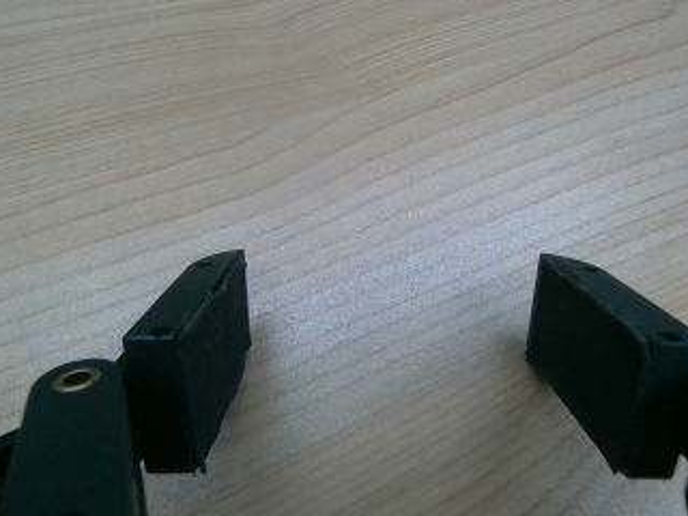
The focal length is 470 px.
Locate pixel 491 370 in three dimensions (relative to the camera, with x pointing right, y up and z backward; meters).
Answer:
(0.033, -0.025, -0.103)

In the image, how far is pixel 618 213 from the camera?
0.125 m

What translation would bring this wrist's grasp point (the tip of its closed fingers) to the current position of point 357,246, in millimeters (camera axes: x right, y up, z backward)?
(-6, 11, -6)

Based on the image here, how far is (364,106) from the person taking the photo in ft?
0.476

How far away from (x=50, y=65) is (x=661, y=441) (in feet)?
0.627

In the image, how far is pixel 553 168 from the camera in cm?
13.3

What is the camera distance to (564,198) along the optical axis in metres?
0.127

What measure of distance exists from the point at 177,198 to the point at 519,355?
0.096m

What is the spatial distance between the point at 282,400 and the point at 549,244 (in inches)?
3.03

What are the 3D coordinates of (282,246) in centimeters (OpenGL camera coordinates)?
(-1.6, 0.3, -11.9)

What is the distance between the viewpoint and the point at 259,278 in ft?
0.376

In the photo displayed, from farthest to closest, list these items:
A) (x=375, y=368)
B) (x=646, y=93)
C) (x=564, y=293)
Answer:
(x=646, y=93) > (x=375, y=368) > (x=564, y=293)

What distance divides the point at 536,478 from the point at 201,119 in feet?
0.423

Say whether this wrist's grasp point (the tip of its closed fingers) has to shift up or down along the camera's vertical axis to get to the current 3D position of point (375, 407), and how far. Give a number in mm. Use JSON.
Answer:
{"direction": "down", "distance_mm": 24}

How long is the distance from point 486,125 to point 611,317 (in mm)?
88

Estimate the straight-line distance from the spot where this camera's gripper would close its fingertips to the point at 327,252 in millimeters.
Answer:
17

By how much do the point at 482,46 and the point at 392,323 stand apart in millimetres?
108

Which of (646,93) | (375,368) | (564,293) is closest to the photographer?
(564,293)

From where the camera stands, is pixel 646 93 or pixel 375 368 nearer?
pixel 375 368

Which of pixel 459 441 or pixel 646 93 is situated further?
pixel 646 93

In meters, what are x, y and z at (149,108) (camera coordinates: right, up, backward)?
(-0.060, 0.046, -0.144)

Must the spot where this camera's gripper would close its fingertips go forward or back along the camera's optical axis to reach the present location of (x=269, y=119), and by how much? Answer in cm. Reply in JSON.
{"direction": "forward", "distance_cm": 2.9}

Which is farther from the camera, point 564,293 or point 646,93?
point 646,93

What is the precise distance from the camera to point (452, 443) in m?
0.095

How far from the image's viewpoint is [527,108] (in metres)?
0.145

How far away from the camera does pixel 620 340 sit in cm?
6.7

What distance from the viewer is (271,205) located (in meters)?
0.126
